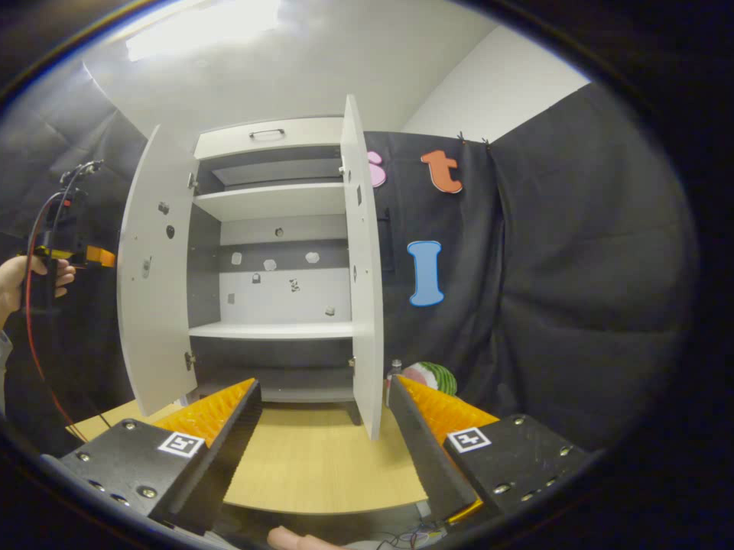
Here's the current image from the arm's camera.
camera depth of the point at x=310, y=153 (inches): 28.8
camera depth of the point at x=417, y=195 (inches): 44.6
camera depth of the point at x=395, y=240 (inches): 43.6
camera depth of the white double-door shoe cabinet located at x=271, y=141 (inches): 25.4
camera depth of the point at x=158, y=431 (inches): 2.0
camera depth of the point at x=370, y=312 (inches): 16.5
